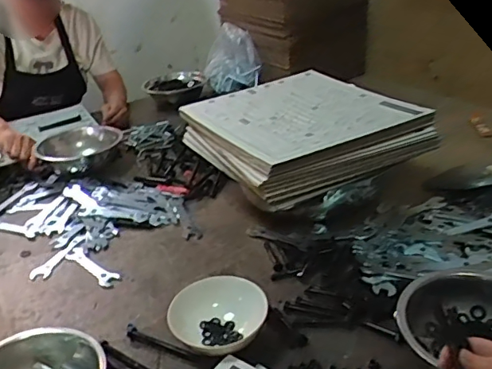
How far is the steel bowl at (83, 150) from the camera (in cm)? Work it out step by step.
Opposite edges: (34, 153), (123, 137)
True size across the line of sight ≈ 22.3 cm
Apparent size = √((123 − 34)² + (153 − 137)²) = 90 px
Focal length ≈ 520 px
Depth = focal length × true size / apparent size = 520 × 22.3 / 90 = 128.8 cm
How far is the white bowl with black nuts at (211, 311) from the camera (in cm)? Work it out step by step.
Opposite edges: (166, 314), (267, 314)
True size across the line of sight ≈ 14.1 cm
Apparent size = 267 − 166 = 101 px
Depth = focal length × true size / apparent size = 520 × 14.1 / 101 = 72.6 cm
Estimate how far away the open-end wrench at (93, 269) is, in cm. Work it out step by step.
Opposite edges: (69, 252), (113, 284)
True size across the line of sight ≈ 9.7 cm
Apparent size = √((113 − 69)² + (284 − 252)²) = 54 px
Depth = focal length × true size / apparent size = 520 × 9.7 / 54 = 93.4 cm
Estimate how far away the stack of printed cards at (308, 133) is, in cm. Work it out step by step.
Opposite edges: (216, 167), (431, 108)
True size across the line of sight ≈ 43.3 cm
Apparent size = √((431 − 216)² + (167 − 108)²) = 223 px
Depth = focal length × true size / apparent size = 520 × 43.3 / 223 = 101.0 cm
